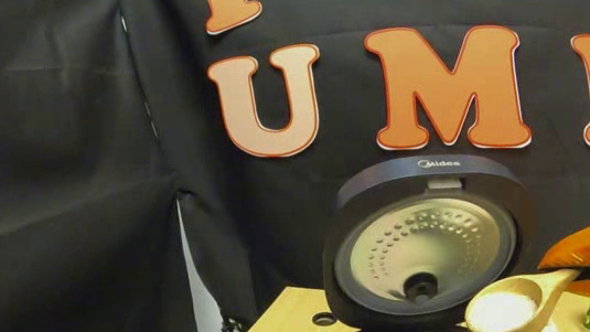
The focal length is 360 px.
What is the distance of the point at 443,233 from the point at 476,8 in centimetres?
67.3

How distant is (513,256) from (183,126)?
38.61 inches

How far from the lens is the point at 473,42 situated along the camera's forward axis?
0.704 m

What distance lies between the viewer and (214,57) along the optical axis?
39.04 inches

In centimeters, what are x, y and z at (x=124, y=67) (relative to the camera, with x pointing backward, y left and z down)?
(-98.5, 52.3, -36.9)

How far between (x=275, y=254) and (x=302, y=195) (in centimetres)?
26.2

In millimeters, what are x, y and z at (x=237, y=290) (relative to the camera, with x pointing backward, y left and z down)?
(-1187, 195, 511)

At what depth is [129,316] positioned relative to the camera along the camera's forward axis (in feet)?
2.701

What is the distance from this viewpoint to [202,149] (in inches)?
42.81

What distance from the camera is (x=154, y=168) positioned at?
1039 mm

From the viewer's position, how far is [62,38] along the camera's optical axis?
737 millimetres

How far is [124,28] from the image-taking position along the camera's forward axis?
1.027 meters

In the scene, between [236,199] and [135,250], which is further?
[236,199]

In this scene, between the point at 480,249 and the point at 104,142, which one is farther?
the point at 104,142

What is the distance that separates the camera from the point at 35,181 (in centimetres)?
59.8

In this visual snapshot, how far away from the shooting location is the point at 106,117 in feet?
2.834

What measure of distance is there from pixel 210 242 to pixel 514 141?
3.234ft

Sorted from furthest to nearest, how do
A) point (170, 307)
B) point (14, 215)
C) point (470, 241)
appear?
point (170, 307)
point (14, 215)
point (470, 241)

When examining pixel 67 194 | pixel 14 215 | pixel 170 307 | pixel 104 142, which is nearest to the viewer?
pixel 14 215

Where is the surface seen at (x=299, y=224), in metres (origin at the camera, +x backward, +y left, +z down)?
(-0.989, -0.015, 0.187)

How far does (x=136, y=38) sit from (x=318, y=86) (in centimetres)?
64.5

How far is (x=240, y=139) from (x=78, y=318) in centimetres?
70.6
